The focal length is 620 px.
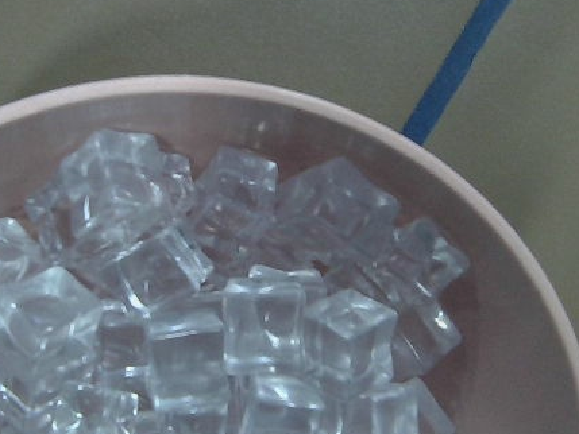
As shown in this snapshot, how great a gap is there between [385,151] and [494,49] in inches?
4.78

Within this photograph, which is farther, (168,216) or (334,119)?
(168,216)

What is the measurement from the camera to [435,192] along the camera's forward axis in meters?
0.150

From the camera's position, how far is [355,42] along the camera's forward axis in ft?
0.762

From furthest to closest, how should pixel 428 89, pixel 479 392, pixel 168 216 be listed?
pixel 428 89 > pixel 479 392 > pixel 168 216

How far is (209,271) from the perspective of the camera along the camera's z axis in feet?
0.590

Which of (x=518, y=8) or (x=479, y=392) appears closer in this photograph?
(x=479, y=392)

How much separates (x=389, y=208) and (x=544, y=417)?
2.61 inches

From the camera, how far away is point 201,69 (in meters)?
0.225

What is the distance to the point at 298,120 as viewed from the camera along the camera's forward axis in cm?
14.3

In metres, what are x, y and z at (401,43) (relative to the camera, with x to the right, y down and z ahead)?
(0.041, -0.064, 0.235)

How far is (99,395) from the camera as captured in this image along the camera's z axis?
17.8 centimetres

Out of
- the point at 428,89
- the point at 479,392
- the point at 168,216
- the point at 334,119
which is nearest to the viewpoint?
the point at 334,119

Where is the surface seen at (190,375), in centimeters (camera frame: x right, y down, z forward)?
(-2.8, 4.5, 17.5)

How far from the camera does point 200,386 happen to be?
17.6 cm

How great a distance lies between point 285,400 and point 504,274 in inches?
2.72

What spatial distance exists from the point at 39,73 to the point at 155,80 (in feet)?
0.361

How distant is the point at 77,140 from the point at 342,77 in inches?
4.35

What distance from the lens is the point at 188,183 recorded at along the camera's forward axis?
174mm

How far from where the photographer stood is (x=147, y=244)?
0.171 metres

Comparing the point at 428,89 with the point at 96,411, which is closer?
the point at 96,411

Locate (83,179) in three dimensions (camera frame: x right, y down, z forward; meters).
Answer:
(-0.055, -0.010, 0.163)

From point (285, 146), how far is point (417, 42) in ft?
0.310
